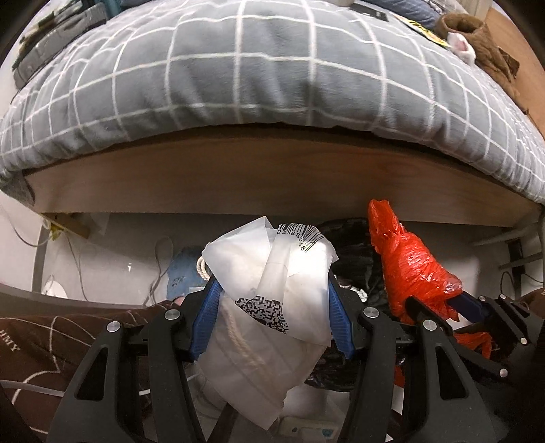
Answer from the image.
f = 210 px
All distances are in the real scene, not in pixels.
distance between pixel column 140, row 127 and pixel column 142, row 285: 55 centimeters.
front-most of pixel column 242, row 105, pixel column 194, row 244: Pixel column 242, row 105.
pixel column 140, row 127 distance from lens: 13 centimeters.
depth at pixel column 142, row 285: 52 centimeters.
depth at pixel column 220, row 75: 11 centimeters.
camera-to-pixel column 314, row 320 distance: 9 centimeters.
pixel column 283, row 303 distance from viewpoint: 9 centimeters.
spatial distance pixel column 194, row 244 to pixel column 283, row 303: 52 centimeters.
